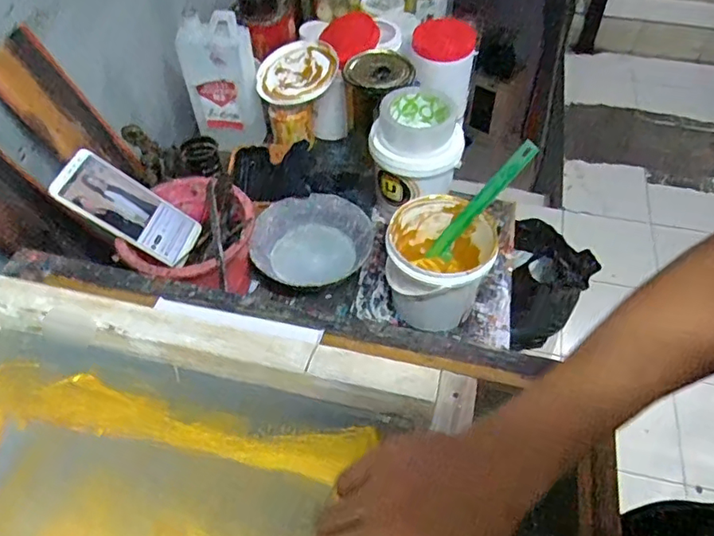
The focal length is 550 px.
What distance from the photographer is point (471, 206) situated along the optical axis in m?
0.639

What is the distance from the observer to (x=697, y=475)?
1320 mm

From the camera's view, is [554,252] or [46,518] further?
[554,252]

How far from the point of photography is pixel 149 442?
0.446 metres

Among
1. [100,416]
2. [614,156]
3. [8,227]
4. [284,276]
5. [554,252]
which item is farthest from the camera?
[614,156]

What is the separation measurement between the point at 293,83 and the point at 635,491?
123.8 cm

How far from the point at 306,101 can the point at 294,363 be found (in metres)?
0.505

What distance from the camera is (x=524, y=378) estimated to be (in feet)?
1.599

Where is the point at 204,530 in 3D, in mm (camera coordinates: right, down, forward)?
(-111, 192, 409)

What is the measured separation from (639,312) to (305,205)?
49.0cm

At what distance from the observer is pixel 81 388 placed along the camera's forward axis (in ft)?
1.565

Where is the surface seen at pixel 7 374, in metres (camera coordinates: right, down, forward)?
(-0.297, 0.091, 0.482)

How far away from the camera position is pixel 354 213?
764mm

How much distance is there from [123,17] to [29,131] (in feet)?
1.033

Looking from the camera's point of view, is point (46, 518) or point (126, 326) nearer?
point (46, 518)

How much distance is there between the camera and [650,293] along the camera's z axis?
354 millimetres

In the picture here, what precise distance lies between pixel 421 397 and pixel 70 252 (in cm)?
45.4

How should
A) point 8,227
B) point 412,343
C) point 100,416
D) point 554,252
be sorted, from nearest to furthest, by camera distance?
point 100,416, point 412,343, point 8,227, point 554,252

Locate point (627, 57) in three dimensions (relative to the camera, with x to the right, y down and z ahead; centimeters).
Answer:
(120.1, -93.2, 240.5)

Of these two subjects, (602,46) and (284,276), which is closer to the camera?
(284,276)

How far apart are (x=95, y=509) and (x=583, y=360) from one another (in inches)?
14.42

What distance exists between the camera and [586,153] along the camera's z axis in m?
2.492

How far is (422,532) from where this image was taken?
288mm
